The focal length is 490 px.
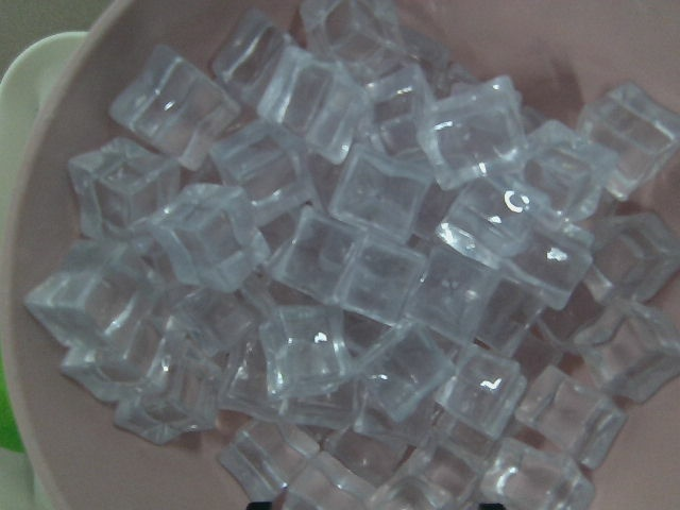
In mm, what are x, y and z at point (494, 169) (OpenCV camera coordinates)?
(44, -25, 142)

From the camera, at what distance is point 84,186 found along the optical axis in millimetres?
128

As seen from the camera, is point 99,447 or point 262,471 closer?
point 99,447

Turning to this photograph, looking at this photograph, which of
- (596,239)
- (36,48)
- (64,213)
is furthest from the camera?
(36,48)

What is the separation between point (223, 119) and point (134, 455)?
10.1 cm

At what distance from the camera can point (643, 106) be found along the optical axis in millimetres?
136

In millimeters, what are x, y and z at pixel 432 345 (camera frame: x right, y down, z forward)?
(28, 27, 151)

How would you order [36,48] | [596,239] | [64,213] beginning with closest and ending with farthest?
1. [64,213]
2. [596,239]
3. [36,48]

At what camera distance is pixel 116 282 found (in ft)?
0.42

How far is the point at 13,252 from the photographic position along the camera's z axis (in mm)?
117

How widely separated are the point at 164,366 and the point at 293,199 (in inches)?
2.40

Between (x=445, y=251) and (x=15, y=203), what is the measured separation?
11.3cm

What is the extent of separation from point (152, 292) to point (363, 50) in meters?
0.09

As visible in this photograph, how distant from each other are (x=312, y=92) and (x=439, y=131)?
38 mm

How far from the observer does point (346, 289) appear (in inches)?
5.82

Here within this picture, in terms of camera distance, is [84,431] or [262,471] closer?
[84,431]

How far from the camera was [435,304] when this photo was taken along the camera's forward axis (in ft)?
0.49

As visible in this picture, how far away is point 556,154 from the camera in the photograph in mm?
141

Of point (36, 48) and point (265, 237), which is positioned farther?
point (36, 48)

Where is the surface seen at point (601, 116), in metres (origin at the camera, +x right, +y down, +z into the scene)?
(0.074, -0.040, 0.140)

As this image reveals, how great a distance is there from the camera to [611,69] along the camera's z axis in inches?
5.60

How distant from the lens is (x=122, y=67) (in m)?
0.13

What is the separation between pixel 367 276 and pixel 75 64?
92 mm
